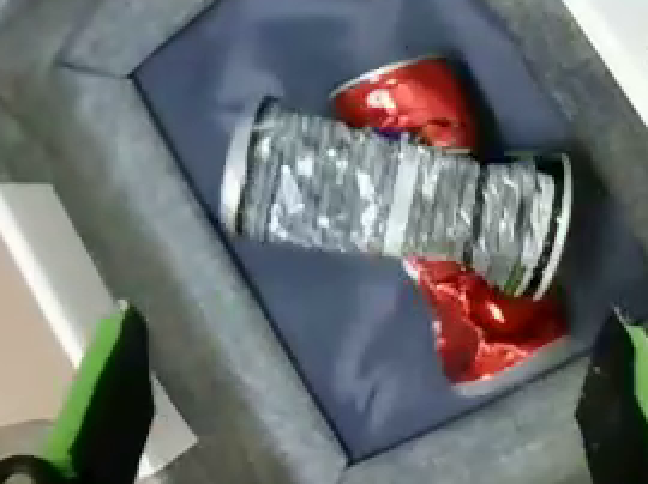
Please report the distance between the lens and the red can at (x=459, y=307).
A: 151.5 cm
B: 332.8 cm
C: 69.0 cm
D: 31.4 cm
D: 31.4 cm
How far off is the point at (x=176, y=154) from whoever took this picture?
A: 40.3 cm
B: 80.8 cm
A: 40.3 cm
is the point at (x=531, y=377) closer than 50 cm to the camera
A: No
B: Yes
B: Yes
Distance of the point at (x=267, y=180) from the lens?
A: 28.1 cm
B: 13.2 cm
A: 28.1 cm
